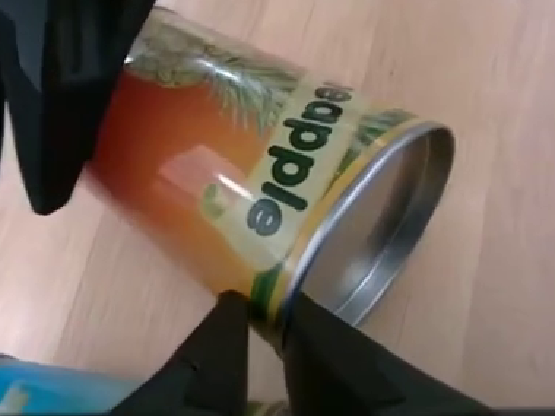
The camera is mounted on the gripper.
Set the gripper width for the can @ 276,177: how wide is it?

about 5.5 cm

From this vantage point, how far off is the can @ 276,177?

about 9.9 cm

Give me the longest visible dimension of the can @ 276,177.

about 9.4 cm

